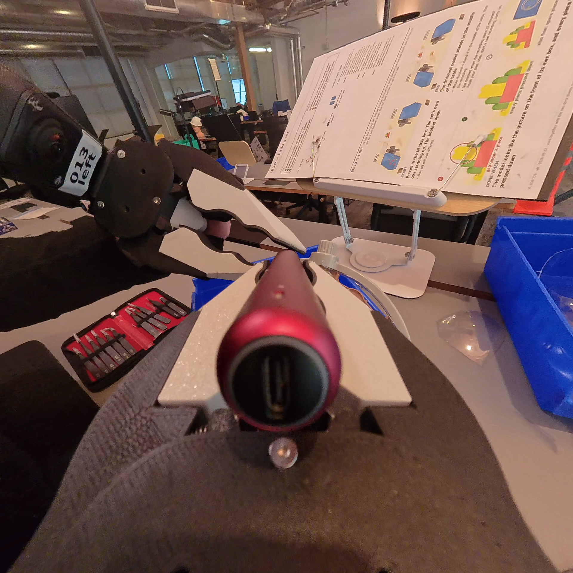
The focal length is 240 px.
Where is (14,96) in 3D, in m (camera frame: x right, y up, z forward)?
(-0.112, 0.078, 0.099)

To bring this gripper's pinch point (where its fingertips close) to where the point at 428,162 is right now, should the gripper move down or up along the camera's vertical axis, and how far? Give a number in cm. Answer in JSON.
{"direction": "up", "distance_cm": 16.0}

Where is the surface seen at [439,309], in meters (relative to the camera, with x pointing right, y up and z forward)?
(0.250, -0.038, 0.393)

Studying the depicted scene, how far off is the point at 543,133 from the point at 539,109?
0.032 m

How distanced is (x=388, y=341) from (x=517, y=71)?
447mm

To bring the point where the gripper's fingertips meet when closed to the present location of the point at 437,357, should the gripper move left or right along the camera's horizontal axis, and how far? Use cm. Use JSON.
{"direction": "right", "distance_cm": 20.6}

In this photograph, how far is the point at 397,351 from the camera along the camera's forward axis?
77 millimetres

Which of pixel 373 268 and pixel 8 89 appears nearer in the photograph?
pixel 8 89

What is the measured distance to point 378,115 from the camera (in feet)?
1.270

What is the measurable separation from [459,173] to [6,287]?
53.4 centimetres

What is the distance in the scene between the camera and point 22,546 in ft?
0.700

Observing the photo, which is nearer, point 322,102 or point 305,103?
point 322,102

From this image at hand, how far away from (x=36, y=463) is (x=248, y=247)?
0.503 m

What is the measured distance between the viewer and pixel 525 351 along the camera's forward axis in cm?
29.8

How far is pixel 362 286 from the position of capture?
0.811 feet

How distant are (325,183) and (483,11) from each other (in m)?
0.304

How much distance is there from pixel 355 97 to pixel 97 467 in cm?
54.6

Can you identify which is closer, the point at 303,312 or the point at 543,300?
the point at 303,312

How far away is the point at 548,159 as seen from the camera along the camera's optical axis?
0.272 meters

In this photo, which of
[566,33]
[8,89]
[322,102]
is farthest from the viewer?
[322,102]

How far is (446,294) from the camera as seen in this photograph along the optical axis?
417 millimetres

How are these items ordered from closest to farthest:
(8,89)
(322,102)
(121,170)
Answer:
1. (8,89)
2. (121,170)
3. (322,102)

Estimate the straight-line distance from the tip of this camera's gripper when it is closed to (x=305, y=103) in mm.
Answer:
507

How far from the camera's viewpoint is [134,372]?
70 millimetres

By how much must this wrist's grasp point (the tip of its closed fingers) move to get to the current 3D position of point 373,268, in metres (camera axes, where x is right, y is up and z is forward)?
(0.174, 0.021, 0.330)

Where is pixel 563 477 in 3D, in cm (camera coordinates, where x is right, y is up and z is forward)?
(25.6, -17.6, 22.2)

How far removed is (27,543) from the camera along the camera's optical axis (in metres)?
0.216
